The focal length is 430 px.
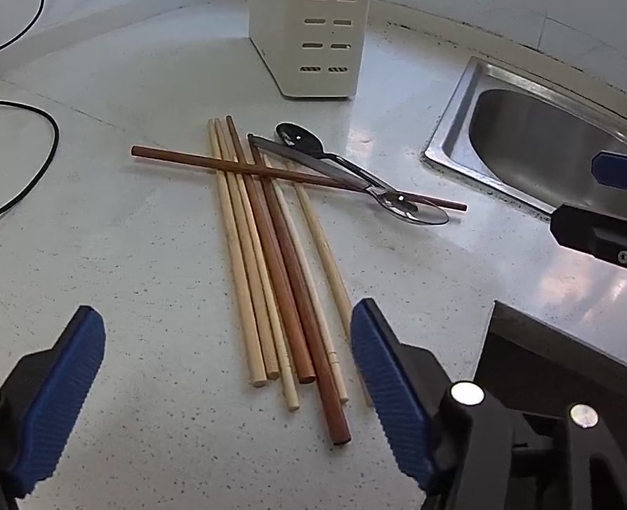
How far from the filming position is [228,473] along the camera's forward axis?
16.8 cm

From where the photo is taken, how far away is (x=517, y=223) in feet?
1.052

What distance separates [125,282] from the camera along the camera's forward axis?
0.228 meters

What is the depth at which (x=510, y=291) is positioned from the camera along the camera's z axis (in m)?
0.268

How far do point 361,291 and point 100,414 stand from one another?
155 mm

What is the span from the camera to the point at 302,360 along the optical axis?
20.7cm

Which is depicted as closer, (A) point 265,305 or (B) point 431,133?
(A) point 265,305

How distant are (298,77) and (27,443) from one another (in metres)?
0.386

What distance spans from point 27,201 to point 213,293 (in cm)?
16.0

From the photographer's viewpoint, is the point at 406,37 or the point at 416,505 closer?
the point at 416,505

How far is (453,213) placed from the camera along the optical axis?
317 millimetres

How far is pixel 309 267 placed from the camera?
257 millimetres

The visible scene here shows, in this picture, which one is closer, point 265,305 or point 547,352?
point 265,305

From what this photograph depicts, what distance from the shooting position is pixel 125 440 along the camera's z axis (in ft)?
0.548

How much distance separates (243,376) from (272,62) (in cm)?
34.3

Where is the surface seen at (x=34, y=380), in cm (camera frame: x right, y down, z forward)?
(-5.5, 2.8, 7.3)

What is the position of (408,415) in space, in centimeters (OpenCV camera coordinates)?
(2.0, 3.3, 8.3)

